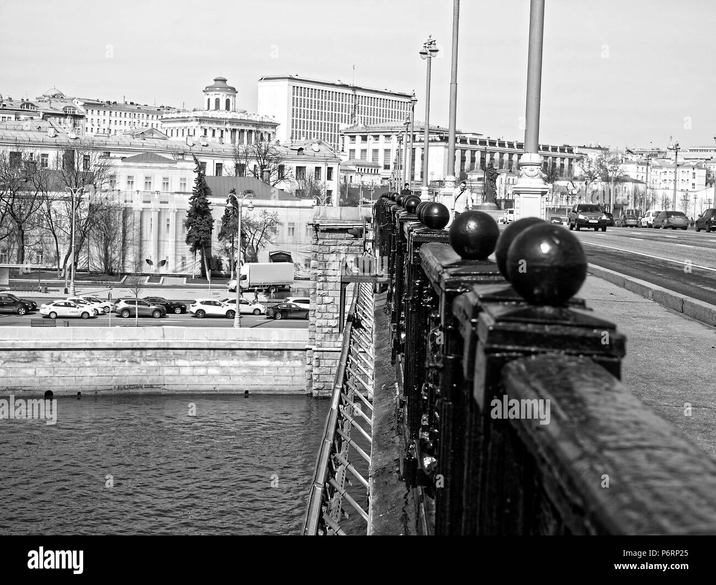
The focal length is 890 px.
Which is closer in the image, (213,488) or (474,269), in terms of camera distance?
(474,269)

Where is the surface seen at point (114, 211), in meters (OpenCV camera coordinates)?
(-17.61, -5.88, 64.62)

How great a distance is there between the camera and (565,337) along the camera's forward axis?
1.70 metres

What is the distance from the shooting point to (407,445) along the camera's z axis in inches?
214

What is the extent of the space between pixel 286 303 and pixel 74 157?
3261 centimetres

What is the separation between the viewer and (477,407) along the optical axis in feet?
7.47

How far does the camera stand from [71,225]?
205 ft

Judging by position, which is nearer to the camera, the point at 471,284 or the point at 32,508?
the point at 471,284

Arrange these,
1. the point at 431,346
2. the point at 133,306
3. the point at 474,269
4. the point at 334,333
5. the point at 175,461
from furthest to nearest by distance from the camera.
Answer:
the point at 133,306
the point at 334,333
the point at 175,461
the point at 431,346
the point at 474,269

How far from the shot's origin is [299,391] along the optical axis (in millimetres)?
36656

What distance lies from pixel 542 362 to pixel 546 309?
130 millimetres

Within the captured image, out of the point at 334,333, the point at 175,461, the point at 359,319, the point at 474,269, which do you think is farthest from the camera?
the point at 334,333

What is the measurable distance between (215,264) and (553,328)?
6437 centimetres

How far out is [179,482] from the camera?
83.9 ft

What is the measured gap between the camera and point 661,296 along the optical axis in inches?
453

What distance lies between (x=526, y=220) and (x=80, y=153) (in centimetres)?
7887

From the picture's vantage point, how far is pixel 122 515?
903 inches

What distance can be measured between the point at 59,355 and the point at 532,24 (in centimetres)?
2883

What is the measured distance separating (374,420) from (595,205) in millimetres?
30239

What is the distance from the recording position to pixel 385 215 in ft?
51.7

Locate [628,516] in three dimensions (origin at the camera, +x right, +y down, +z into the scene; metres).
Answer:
(0.34, 0.28, 1.12)

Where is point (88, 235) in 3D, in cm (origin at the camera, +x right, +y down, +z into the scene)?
(-1896, -402, 6291)

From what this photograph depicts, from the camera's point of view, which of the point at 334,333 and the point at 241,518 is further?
the point at 334,333
